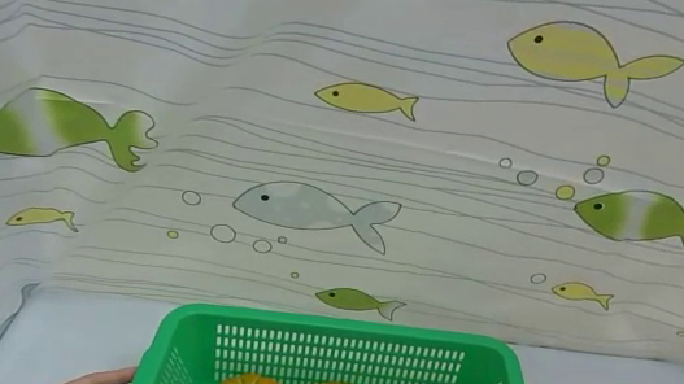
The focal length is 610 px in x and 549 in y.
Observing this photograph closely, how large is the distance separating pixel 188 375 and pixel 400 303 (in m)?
0.251

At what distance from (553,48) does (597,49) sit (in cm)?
3.9

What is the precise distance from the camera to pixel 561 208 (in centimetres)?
60.7

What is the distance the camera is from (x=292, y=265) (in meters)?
0.671

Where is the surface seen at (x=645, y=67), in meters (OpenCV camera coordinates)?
(0.260, -0.118, 0.525)

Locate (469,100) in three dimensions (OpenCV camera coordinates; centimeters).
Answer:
(11.3, -9.0, 54.7)

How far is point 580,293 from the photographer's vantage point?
26.30 inches

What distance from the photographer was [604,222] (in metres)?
0.616

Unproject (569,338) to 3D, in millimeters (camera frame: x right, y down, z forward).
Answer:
(276, 198, 720)

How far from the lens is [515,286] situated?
669mm

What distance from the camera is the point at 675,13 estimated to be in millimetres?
499

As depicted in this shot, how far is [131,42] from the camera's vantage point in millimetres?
510

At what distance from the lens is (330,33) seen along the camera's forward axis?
1.678 ft

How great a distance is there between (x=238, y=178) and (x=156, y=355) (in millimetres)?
200

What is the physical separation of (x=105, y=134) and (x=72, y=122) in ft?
0.093

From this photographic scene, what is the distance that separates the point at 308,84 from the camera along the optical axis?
0.539 meters
